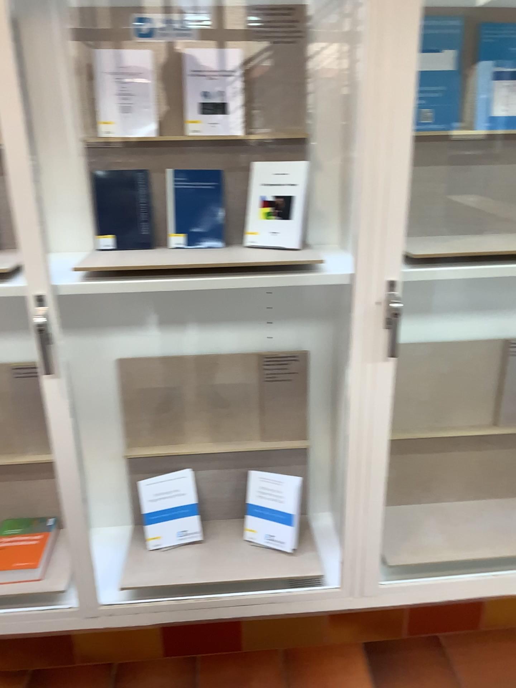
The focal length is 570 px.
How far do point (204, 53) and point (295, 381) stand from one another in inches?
38.7

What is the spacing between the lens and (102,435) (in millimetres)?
1856

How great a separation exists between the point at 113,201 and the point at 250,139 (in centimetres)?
41

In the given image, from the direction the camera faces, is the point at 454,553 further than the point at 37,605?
Yes

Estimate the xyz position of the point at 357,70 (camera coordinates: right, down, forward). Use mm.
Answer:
(229, -606, 1298)

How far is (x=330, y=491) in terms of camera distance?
1712mm

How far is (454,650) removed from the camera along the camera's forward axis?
1.71m

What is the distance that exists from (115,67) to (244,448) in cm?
119

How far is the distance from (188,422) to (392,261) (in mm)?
848

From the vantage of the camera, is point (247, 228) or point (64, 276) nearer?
point (64, 276)

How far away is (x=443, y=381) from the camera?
191 centimetres

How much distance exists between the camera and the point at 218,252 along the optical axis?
1422mm

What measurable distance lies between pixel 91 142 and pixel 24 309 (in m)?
0.48

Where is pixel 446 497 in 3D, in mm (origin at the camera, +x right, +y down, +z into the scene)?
(669, 568, 2018)

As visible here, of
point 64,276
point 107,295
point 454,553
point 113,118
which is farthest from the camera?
point 454,553

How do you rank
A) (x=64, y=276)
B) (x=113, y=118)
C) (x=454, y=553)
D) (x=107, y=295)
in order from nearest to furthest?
(x=64, y=276) → (x=113, y=118) → (x=107, y=295) → (x=454, y=553)

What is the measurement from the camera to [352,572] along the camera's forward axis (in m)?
1.67

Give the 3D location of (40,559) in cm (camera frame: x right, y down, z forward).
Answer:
(-66, 67, 173)

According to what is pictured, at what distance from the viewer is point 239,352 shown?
1.80 meters

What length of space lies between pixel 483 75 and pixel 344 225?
0.66 m

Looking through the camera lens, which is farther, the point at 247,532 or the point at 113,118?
the point at 247,532

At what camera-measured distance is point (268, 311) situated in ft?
5.83

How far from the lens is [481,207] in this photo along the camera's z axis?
1.68 m
